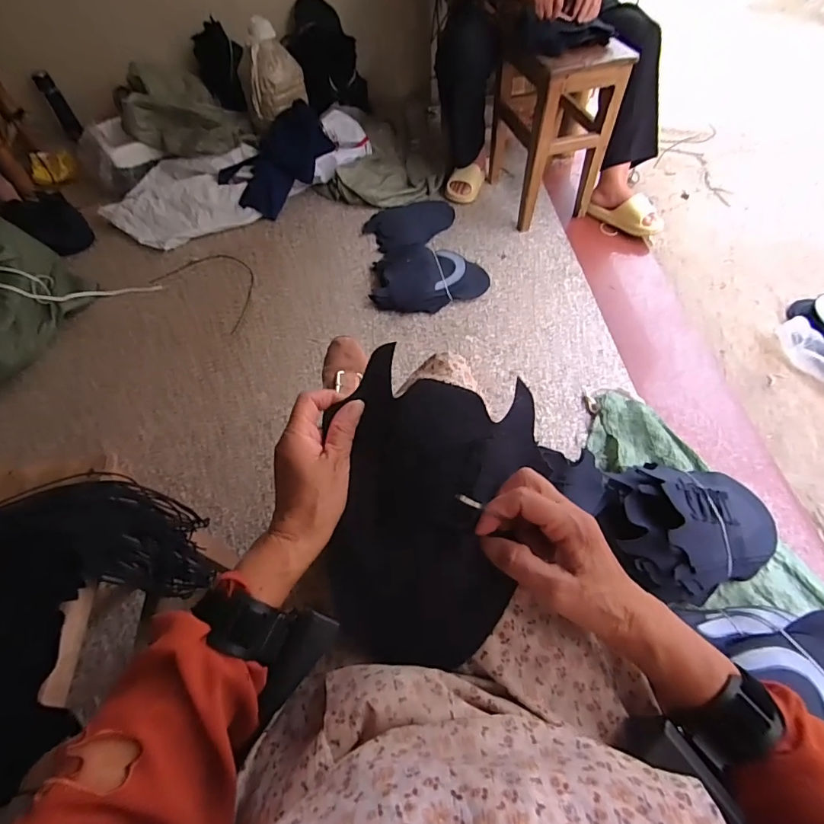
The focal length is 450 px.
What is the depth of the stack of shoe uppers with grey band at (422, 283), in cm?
121.0
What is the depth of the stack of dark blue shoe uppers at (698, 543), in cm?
78.2
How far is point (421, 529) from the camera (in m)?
0.35
